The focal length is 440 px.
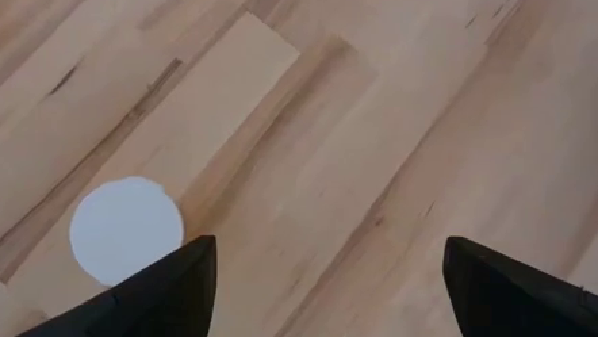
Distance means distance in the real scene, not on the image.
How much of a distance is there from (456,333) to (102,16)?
288 millimetres

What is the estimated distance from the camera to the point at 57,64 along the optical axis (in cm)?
24.7

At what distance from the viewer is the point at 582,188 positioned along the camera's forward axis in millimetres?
301

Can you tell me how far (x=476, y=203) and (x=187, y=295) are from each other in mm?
245

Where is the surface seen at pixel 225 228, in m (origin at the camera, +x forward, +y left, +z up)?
(0.255, 0.043, -0.035)

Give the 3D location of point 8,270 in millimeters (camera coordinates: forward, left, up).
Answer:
(231, 156, -55)

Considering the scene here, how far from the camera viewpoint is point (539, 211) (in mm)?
293

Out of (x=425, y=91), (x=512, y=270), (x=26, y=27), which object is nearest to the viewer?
(x=512, y=270)

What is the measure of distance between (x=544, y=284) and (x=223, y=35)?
23.2 cm

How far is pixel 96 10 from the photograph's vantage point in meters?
0.25

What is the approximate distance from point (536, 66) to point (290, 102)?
176 millimetres

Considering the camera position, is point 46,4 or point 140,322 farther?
point 46,4

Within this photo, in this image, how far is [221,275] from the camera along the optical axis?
9.90 inches

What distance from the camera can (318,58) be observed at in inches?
10.86

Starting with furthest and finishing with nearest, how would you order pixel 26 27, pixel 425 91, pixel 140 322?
pixel 425 91 > pixel 26 27 > pixel 140 322

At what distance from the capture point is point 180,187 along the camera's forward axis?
0.25 meters

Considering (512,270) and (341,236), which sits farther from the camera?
(341,236)

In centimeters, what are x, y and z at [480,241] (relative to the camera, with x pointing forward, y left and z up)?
(28.3, -11.8, -4.8)

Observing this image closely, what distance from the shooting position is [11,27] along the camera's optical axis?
9.61 inches

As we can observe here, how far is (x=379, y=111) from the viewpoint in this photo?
280 mm

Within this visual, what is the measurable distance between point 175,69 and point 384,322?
0.20 m

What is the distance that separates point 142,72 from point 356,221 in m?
0.15
